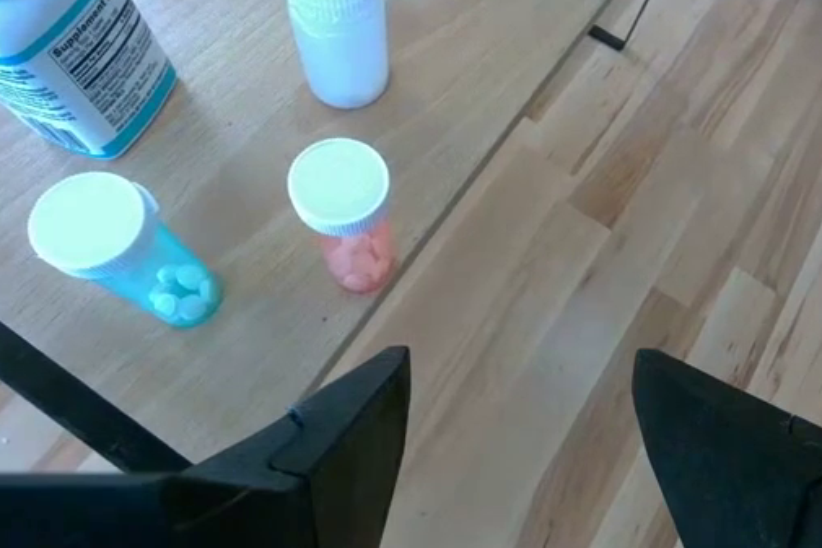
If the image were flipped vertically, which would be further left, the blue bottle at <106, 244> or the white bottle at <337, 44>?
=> the blue bottle
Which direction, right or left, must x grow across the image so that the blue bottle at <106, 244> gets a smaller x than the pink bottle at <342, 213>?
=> right
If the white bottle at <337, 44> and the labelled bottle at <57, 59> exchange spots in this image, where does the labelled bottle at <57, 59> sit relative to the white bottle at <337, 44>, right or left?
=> right
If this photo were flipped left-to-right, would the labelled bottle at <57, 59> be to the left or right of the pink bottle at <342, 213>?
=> right
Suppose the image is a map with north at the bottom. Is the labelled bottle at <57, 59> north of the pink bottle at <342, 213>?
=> no
